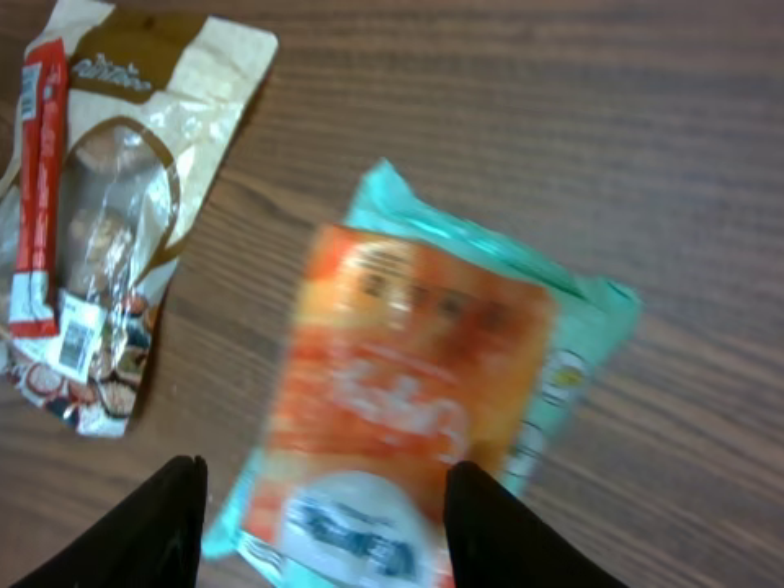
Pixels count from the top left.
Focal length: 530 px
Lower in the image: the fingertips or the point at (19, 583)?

the point at (19, 583)

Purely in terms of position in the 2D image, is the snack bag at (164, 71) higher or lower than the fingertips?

higher

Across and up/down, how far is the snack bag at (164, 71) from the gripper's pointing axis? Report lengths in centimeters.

8.7 centimeters left, then 6.2 centimeters up

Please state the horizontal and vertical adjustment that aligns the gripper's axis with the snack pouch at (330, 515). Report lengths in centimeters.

0.1 centimeters right, then 2.3 centimeters down

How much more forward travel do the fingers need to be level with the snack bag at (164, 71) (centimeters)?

22.4 centimeters

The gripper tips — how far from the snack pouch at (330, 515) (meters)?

0.027 meters

